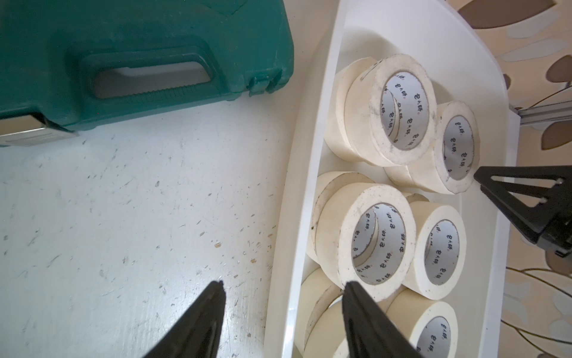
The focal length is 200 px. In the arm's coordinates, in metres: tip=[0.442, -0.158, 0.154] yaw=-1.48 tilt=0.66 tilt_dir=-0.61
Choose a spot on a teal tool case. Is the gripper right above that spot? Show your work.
Teal tool case: at (64, 40)
Spot straight below the gripper: (228, 230)
Offset right in the picture ~ -0.110 m
Offset up in the picture ~ 0.129 m
Picture right, in the arm's axes = (cos(yaw), sin(yaw)) = (cos(-1.48), sin(-1.48)) = (0.091, -0.996)
Picture up, in the arm's axes = (-sin(yaw), cos(yaw)) = (0.996, 0.091)
Move = offset right * picture right + offset up * picture up = -0.110 * (0.091, -0.996) + 0.129 * (0.996, 0.091) = (0.118, 0.121) m
Target = tip + move = (0.442, -0.158) + (0.118, 0.121) = (0.560, -0.037) m
Distance to move = sqrt(0.118**2 + 0.121**2) = 0.169 m
Lined up (within 0.02 m)? 0.169 >= 0.02, so no
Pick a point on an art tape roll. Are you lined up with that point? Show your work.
Art tape roll: at (441, 173)
Spot straight below the gripper: (228, 230)
Offset right in the picture ~ 0.252 m
Offset up in the picture ~ 0.059 m
Picture right, in the arm's axes = (cos(yaw), sin(yaw)) = (cos(-1.48), sin(-1.48)) = (0.091, -0.996)
Picture up, in the arm's axes = (-sin(yaw), cos(yaw)) = (0.996, 0.091)
Move = offset right * picture right + offset up * picture up = 0.252 * (0.091, -0.996) + 0.059 * (0.996, 0.091) = (0.082, -0.246) m
Target = tip + move = (0.442, -0.158) + (0.082, -0.246) = (0.524, -0.404) m
Distance to move = sqrt(0.082**2 + (-0.246)**2) = 0.259 m
Lined up (within 0.02 m)? 0.259 >= 0.02, so no
